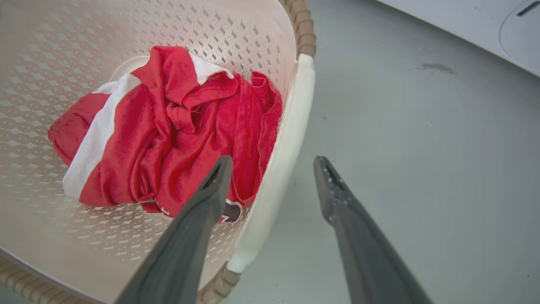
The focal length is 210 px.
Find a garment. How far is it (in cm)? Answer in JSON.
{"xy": [141, 137], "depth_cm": 20.9}
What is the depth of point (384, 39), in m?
0.293
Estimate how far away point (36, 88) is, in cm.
22.5
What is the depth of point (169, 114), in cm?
22.3
